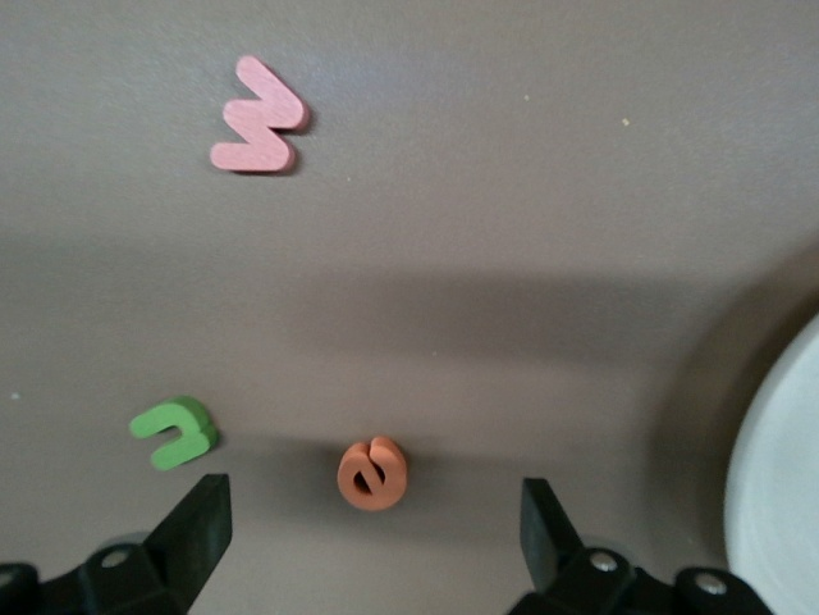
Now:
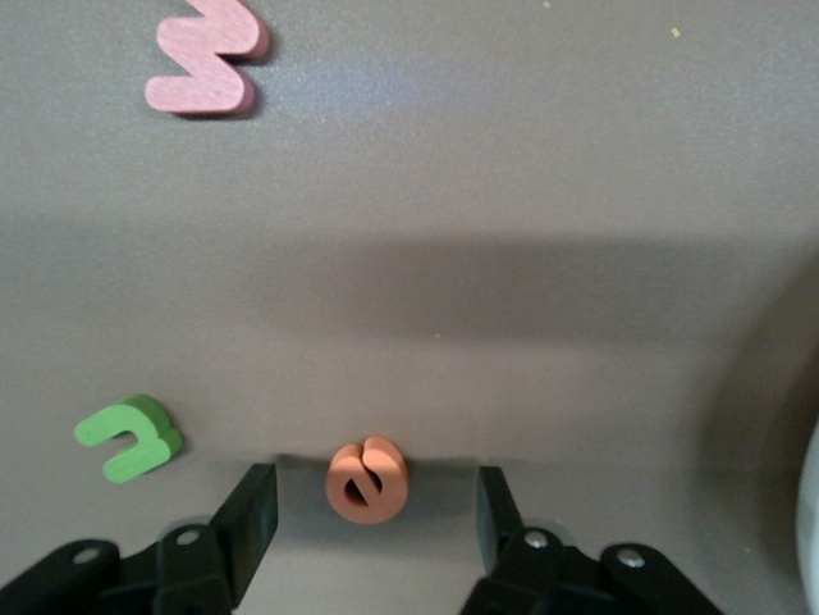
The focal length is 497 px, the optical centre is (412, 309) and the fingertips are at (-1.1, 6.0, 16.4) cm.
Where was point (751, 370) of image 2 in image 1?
[689, 389]
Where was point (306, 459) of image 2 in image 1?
[322, 454]
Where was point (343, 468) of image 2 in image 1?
[353, 462]
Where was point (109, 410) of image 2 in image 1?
[160, 408]
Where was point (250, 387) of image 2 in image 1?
[278, 392]
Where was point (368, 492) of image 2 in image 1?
[373, 483]
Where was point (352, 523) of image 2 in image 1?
[358, 509]
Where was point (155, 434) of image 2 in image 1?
[197, 429]
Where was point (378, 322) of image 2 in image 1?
[386, 341]
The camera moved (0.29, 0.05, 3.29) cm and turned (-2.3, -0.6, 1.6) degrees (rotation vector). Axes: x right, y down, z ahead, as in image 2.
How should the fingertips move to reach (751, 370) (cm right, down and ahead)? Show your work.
In image 1: (689, 389)
Lens distortion: small
With the camera's turn undone = (689, 389) rotated by (2.3, 0.6, -1.6) degrees = (696, 361)
Shift in x = 696 − 751 = -55 px
Pixels from centre = 696 − 412 = 284 px
Depth = (focal length × move right − pixels from centre × move ahead) / shift = (497 × 0.29 − 284 × 3.29) / (-55) = (144.13 − 934.36) / (-55) = -790.23 / (-55) = 14.4 cm
Right of the camera ≈ 10.0 cm
Down from the camera ≈ 1.8 cm
From the fingertips = (right, down, depth) − fingertips = (10.0, 1.8, 14.4) − (-1.1, 6.0, 16.4) = (11.1, -4.2, -2.0) cm
Between the fingers? no
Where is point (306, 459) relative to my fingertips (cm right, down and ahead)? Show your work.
In image 1: (322, 454)
Lens distortion: small
With the camera's turn undone = (322, 454) rotated by (2.3, 0.6, -1.6) degrees = (332, 435)
Shift in x = 332 − 306 = 26 px
Pixels from centre = 332 − 412 = -80 px
Depth = (focal length × move right − pixels from centre × move ahead) / shift = (497 × 0.29 − (-80) × 3.29) / 26 = (144.13 − (-263.2)) / 26 = 407.33 / 26 = 15.7 cm
Right of the camera = (x − centre x) × depth / focal length = (306 − 412) × 15.7 / 497 = -3.3 cm
Down from the camera = (y − centre y) × depth / focal length = (459 − 309) × 15.7 / 497 = 4.7 cm
From the fingertips = (right, down, depth) − fingertips = (-3.3, 4.7, 15.7) − (-1.1, 6.0, 16.4) = (-2.2, -1.3, -0.7) cm
Between the fingers? maybe
